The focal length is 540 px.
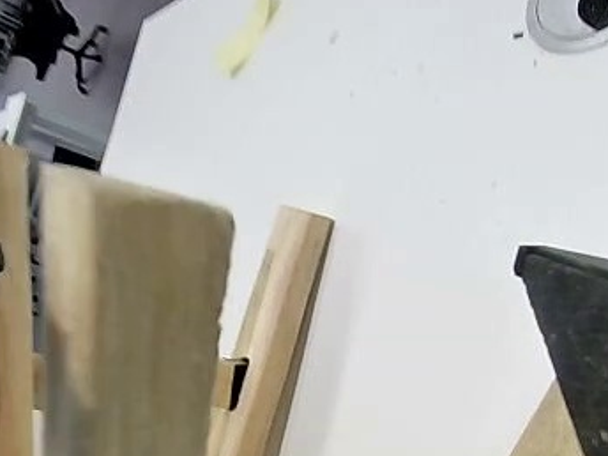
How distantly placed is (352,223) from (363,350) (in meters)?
0.071

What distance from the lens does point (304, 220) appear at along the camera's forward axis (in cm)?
30.9

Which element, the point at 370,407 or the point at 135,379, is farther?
the point at 370,407

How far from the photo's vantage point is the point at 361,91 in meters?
0.331

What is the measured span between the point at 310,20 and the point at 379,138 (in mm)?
150

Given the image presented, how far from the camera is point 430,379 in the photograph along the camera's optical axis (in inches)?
9.25

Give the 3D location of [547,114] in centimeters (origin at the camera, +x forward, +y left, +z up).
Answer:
(23.0, -10.0, 4.7)

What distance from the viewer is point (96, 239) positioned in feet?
0.258

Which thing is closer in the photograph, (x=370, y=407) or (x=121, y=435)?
(x=121, y=435)

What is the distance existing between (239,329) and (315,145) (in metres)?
0.132

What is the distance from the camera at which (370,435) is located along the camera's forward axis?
0.251 metres

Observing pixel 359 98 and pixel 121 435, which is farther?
pixel 359 98

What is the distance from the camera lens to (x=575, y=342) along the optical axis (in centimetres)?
8.2

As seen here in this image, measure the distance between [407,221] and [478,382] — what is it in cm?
8.5

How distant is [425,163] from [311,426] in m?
0.146

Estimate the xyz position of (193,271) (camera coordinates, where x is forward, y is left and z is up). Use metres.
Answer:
(0.084, 0.018, -0.007)

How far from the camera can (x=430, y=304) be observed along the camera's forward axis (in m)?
0.245

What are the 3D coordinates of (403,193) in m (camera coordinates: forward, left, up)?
(0.278, -0.051, 0.018)

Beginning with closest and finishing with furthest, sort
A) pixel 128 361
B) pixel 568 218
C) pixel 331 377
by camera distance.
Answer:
pixel 128 361 < pixel 568 218 < pixel 331 377

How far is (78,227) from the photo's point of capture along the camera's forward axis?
7.9cm

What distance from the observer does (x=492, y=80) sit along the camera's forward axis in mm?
256

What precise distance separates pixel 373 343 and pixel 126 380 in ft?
0.631

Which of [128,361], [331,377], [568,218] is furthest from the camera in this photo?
[331,377]
